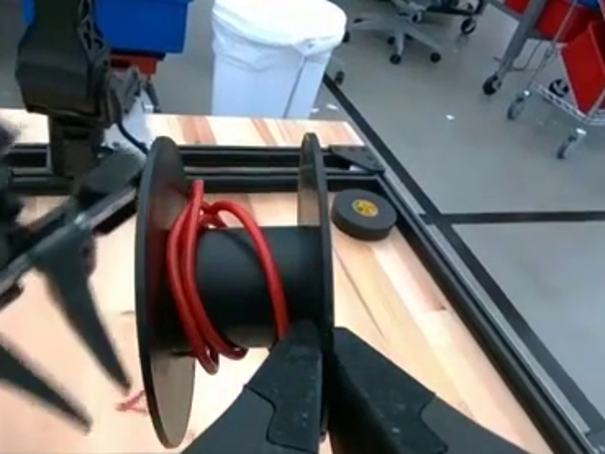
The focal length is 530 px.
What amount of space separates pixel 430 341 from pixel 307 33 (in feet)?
4.374

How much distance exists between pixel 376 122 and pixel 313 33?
112.1 cm

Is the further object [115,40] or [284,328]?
[115,40]

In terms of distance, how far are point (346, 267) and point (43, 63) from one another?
0.353 m

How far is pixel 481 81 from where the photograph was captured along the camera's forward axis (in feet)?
11.576

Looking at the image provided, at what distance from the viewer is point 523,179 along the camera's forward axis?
260.4cm

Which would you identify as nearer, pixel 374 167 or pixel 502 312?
pixel 374 167

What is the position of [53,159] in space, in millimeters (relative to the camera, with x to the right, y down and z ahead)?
(-262, -70, 545)

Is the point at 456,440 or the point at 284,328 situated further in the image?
the point at 284,328

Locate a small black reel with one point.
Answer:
(222, 286)

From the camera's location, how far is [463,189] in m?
2.400

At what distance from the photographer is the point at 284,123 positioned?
0.788m

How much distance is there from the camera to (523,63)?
357.0 cm

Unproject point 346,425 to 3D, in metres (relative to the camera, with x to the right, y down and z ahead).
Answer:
(0.007, 0.031, 0.082)

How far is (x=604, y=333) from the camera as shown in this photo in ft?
6.047

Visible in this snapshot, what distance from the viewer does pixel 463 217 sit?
2.216 metres

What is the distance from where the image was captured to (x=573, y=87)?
2.899m

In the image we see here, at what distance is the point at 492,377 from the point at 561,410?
62 millimetres
